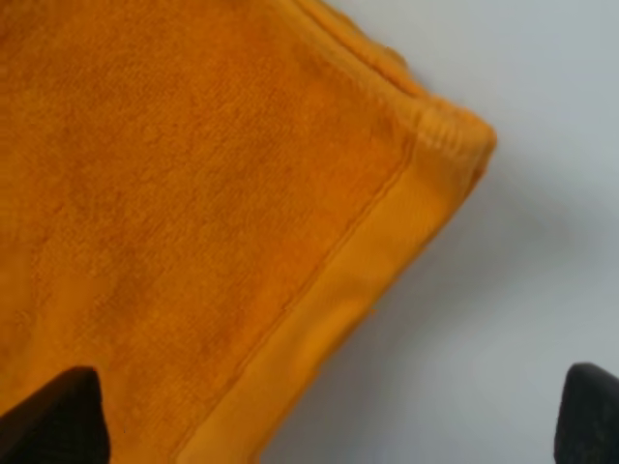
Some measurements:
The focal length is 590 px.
Prompt: What distance separates point (x=9, y=31) from the camera (mm)? Tell me briefly.
Response: The camera depth at point (x=9, y=31) is 183 mm.

Prompt: What distance separates point (x=579, y=144) from the camera (mm)? Tell me briefly.
Response: The camera depth at point (x=579, y=144) is 191 mm.

Prompt: What distance separates point (x=311, y=396) from the camera (mm)? Tell me briefly.
Response: The camera depth at point (x=311, y=396) is 196 mm.

Prompt: What distance separates point (x=301, y=269) from the camera (mm)? Tell me briefly.
Response: The camera depth at point (x=301, y=269) is 176 mm.

Prompt: What distance separates point (x=189, y=206) from the camera (mm)? Tell me briefly.
Response: The camera depth at point (x=189, y=206) is 181 mm.

